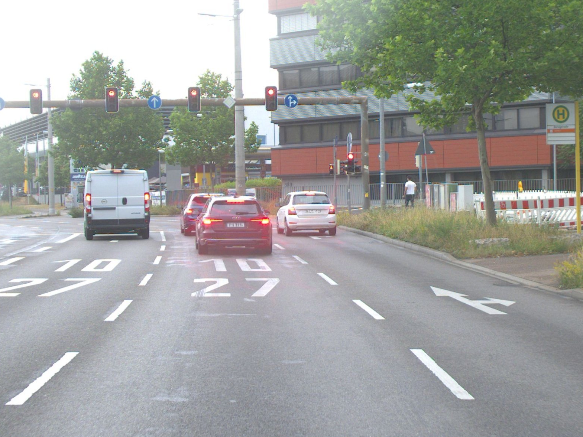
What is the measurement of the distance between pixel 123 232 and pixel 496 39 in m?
16.2

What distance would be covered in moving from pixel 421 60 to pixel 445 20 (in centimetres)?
187

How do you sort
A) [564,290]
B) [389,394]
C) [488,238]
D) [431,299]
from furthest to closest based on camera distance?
[488,238] → [564,290] → [431,299] → [389,394]

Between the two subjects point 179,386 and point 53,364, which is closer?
point 179,386

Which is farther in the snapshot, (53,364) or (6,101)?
(6,101)

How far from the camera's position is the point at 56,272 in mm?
23936

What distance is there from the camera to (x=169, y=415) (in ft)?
28.8

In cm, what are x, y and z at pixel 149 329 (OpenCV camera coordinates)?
(-159, 124, 1431)

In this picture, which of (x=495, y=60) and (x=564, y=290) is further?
(x=495, y=60)

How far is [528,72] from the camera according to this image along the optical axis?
30.5m

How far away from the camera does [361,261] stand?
91.2 ft

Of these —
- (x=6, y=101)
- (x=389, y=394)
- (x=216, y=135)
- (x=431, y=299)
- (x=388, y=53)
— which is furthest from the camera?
(x=216, y=135)

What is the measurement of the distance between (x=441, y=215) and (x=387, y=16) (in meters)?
10.2

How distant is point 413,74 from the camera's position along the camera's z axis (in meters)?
29.9

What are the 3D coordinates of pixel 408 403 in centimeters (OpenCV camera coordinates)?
(86, 134, 928)

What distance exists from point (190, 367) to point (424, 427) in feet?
10.7

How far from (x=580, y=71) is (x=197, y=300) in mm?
14892

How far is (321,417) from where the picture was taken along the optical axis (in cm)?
862

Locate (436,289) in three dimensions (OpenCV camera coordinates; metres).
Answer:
(2.28, 1.11, 19.99)

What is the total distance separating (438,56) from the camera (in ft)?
96.8

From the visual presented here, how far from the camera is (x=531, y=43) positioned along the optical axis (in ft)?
99.7

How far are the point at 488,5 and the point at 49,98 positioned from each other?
28.2 metres

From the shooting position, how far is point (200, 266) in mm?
25755
